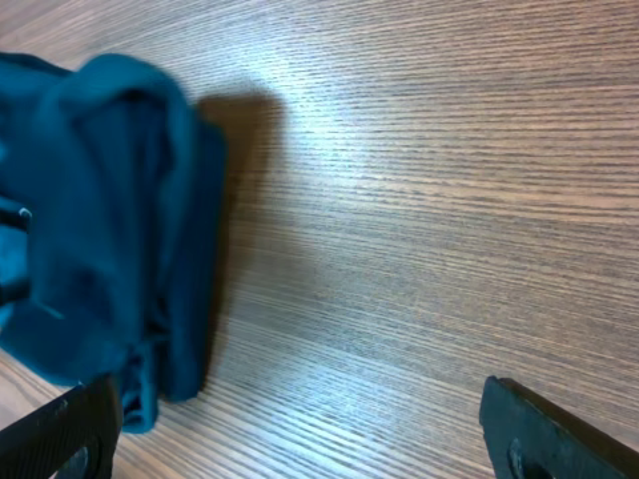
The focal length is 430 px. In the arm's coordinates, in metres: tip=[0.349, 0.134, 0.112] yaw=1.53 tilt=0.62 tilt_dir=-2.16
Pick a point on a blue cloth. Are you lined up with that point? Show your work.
Blue cloth: at (93, 147)
Going straight down, the gripper lands at: (450, 288)
Error right in the picture ~ -0.172 m
Error up in the picture ~ 0.066 m
Picture right, in the arm's axes = (cos(yaw), sin(yaw)) = (cos(1.53), sin(1.53)) = (0.041, 0.999)
Picture up, in the arm's axes = (-sin(yaw), cos(yaw)) = (-0.999, 0.041)
Move = error right * picture right + error up * picture up = -0.172 * (0.041, 0.999) + 0.066 * (-0.999, 0.041) = (-0.073, -0.169) m
New position = tip + move = (0.349, 0.134) + (-0.073, -0.169) = (0.276, -0.035) m
Length of the move = sqrt((-0.073)**2 + (-0.169)**2) = 0.184 m
Lined up (within 0.02 m)? 0.184 >= 0.02, so no
